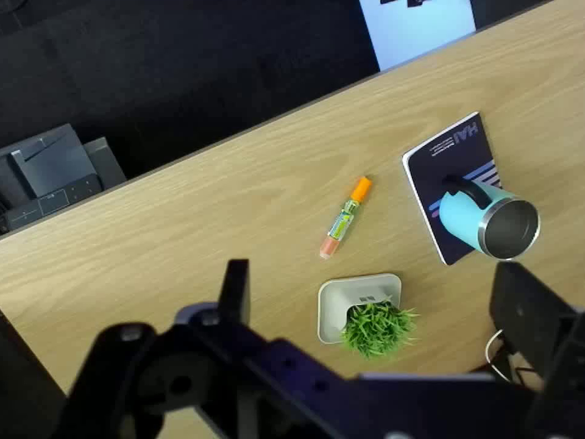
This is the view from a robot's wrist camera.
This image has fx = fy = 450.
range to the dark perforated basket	Dark perforated basket not found
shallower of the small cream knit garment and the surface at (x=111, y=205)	Small cream knit garment not visible
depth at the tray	28.4 inches
